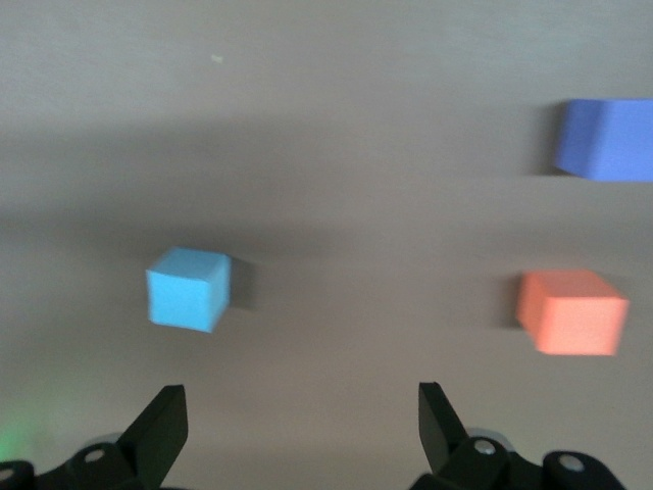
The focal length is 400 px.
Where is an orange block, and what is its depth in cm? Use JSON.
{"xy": [571, 311], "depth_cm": 35.6}
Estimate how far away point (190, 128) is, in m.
0.38
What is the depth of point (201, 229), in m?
0.42
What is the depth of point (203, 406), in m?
0.51
